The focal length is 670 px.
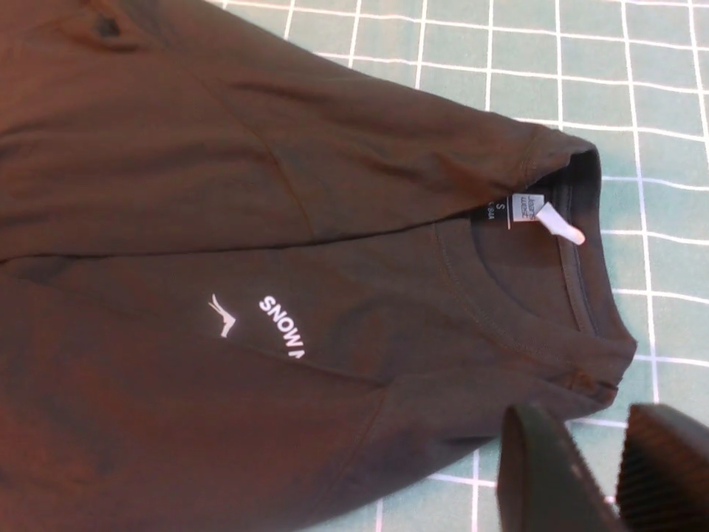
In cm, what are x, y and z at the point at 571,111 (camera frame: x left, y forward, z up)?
(-14.7, 45.8, 10.4)

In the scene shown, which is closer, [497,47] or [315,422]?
[315,422]

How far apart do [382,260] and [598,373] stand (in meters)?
0.14

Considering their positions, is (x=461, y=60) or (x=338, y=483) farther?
(x=461, y=60)

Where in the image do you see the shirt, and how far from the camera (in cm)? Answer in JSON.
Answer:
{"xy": [159, 222], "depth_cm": 40.8}

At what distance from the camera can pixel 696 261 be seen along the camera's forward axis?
40.5 centimetres

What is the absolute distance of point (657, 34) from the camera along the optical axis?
1.605 feet

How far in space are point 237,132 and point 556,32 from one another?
24.2 cm

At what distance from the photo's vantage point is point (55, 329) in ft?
1.23

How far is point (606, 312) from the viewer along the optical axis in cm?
38.2

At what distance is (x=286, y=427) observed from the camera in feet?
1.16

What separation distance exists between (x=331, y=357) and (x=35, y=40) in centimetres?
31.2

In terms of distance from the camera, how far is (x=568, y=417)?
355 millimetres

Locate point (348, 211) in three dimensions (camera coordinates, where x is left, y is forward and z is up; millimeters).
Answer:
(4, 413, 34)

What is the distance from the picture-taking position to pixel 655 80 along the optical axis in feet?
1.54

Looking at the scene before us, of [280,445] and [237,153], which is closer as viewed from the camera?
[280,445]

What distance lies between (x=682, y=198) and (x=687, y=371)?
0.12 metres

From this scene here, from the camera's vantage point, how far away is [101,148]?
16.99 inches
